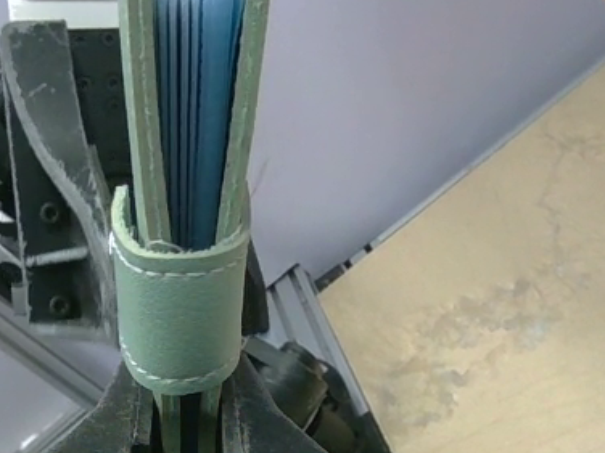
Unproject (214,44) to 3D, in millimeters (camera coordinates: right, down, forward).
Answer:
(-11, -23, 90)

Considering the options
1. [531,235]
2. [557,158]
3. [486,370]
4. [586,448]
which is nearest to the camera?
[586,448]

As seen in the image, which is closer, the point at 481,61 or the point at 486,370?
the point at 486,370

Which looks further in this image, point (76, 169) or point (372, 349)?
point (372, 349)

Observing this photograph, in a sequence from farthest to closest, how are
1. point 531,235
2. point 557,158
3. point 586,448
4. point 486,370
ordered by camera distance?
1. point 557,158
2. point 531,235
3. point 486,370
4. point 586,448

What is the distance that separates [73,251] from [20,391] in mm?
874

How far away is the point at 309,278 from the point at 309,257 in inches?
1.11

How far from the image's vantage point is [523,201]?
2.274ft

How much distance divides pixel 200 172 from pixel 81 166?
0.342 feet

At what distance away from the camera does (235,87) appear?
0.093 m

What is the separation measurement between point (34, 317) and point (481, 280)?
506mm

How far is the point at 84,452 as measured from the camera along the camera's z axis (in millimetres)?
85

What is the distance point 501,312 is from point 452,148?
0.264m

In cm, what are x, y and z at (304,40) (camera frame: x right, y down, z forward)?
(-0.1, -18.6, 73.3)

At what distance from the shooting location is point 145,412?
102 mm

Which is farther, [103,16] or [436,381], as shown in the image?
[436,381]

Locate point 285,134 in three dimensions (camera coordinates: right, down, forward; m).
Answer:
(-0.022, -0.098, 0.772)

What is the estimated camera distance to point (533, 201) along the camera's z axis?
2.247 feet

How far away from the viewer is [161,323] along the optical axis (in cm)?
10.1

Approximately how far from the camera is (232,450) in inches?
3.55

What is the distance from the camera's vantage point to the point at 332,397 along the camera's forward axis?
64.2cm

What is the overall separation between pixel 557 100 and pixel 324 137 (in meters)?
0.237

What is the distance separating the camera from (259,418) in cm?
10.0
